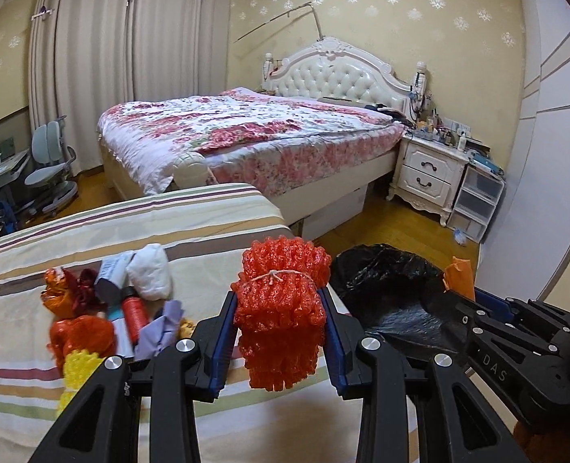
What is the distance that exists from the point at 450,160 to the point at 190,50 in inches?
115.32

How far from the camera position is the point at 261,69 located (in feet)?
8.738

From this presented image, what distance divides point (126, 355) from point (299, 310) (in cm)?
15.7

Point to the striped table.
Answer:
(24, 391)

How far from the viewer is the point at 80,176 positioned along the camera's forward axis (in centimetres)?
201.3

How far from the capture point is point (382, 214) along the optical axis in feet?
5.499

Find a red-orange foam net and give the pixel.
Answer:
[280,309]

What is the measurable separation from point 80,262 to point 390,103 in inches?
90.40

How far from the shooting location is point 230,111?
48.99 inches

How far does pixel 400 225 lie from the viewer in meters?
1.584

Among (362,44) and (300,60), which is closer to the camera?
(362,44)

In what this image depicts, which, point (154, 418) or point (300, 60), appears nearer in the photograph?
point (154, 418)

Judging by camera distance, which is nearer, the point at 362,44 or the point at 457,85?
the point at 457,85

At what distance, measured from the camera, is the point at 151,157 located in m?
0.616

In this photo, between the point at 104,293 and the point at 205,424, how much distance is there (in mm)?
148

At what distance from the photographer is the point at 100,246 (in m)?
0.270

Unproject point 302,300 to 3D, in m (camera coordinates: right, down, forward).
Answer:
(0.007, 0.028, 0.100)

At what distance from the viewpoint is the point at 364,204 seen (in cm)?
177.8

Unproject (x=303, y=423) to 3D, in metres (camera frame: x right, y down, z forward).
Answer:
(0.014, 0.132, 0.134)
